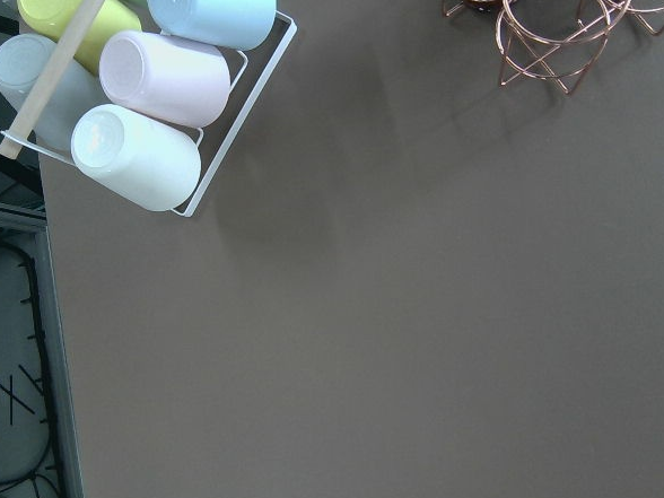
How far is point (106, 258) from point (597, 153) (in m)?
0.493

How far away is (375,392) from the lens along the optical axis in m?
0.486

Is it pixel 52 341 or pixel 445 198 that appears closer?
pixel 445 198

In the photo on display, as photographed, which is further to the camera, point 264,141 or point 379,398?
point 264,141

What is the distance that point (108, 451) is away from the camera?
537 mm

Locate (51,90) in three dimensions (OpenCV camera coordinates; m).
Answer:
(-0.211, -0.119, 0.392)

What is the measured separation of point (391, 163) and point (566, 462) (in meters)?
0.304

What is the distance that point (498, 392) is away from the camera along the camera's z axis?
46.3cm

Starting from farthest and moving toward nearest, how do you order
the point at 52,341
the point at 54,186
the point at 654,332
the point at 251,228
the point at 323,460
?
the point at 52,341 > the point at 54,186 > the point at 251,228 > the point at 323,460 > the point at 654,332

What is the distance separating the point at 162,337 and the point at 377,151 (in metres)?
0.287

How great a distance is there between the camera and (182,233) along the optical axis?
1.783 ft

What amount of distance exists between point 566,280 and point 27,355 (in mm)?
1423

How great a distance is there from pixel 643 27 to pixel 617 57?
3.4 centimetres

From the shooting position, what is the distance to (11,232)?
57.23 inches

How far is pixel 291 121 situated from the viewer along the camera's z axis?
20.82 inches

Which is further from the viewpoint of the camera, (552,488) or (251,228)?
(251,228)

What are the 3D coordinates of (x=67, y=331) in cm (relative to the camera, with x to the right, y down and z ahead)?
(-28.4, 8.8, 56.1)

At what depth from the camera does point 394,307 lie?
0.489 metres

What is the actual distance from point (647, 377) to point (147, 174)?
1.440 feet

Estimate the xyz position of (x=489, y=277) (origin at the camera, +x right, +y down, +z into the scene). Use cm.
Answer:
(14.2, 2.5, 47.4)

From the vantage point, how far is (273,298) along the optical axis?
0.516 metres

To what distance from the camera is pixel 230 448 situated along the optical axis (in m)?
0.510

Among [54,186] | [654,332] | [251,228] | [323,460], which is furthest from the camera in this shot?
[54,186]
